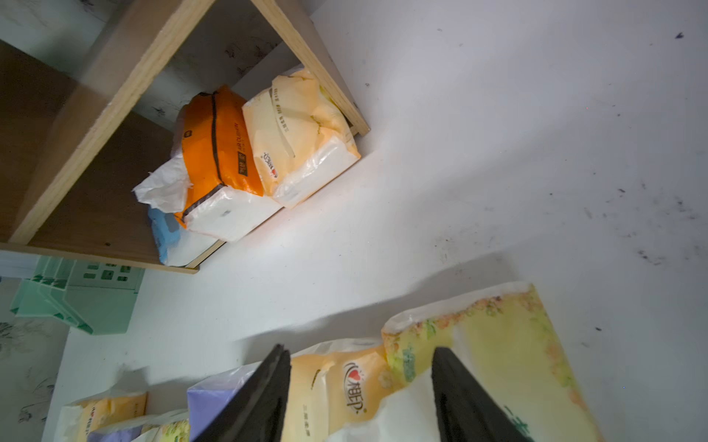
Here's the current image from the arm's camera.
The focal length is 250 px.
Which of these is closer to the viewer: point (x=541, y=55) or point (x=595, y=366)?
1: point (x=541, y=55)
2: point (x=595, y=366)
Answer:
2: point (x=595, y=366)
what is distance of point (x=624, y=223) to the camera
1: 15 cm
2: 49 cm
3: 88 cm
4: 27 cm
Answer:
1: 15 cm
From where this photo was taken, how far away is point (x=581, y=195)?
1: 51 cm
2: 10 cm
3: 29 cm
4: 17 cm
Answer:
4: 17 cm
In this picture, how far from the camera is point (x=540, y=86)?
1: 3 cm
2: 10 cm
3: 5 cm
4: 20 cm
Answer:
4: 20 cm
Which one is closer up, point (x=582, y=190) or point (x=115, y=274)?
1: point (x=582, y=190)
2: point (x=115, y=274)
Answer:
1: point (x=582, y=190)
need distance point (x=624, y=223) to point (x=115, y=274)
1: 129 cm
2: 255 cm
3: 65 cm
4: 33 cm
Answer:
3: 65 cm
